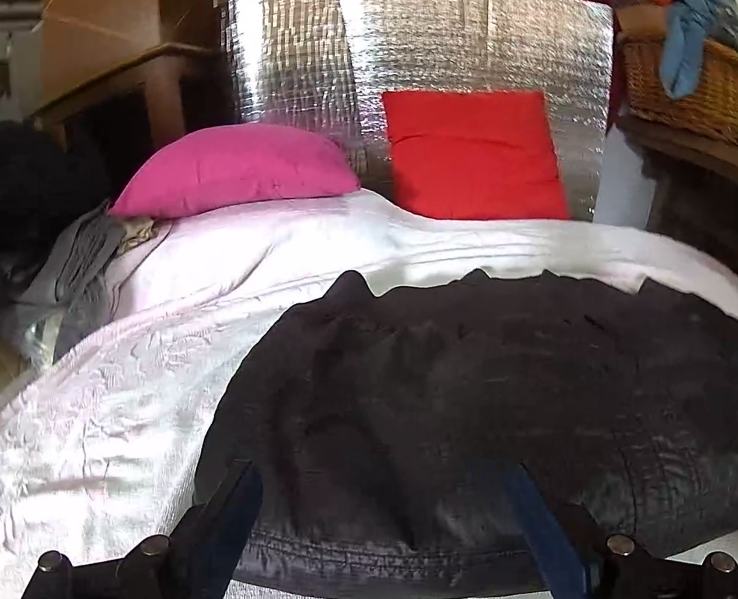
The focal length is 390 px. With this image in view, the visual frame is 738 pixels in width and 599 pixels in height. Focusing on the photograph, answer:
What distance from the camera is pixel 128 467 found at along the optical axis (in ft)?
0.804

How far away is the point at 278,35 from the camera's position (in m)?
0.843

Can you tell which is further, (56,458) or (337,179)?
(337,179)

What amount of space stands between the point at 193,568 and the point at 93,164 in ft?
2.500

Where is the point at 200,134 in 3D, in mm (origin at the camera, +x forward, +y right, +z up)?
(670, -326, 333)

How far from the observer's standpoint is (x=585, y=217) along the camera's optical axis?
1.014 meters

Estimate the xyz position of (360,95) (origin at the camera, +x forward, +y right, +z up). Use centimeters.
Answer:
(93.5, -2.6, 54.2)

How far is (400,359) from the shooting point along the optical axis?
26.2 centimetres

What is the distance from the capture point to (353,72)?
0.903 meters

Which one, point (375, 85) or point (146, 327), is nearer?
point (146, 327)

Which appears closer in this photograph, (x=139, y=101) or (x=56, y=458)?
(x=56, y=458)

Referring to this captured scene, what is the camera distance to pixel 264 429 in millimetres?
207

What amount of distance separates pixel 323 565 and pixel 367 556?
0.020m

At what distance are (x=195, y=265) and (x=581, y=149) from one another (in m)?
0.992

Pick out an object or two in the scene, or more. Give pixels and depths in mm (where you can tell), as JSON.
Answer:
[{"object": "wicker basket", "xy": [699, 83]}, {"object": "silver foil panel", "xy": [418, 45], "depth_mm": 854}, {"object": "red cushion", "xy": [472, 156], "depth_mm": 840}, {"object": "white bedspread", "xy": [66, 434], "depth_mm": 286}, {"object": "black garment", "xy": [514, 396]}, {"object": "pink pillow", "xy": [238, 169], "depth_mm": 587}]

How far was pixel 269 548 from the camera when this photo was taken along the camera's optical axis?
140mm

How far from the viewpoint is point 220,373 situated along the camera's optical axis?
13.63 inches

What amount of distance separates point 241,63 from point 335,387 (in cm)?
100.5
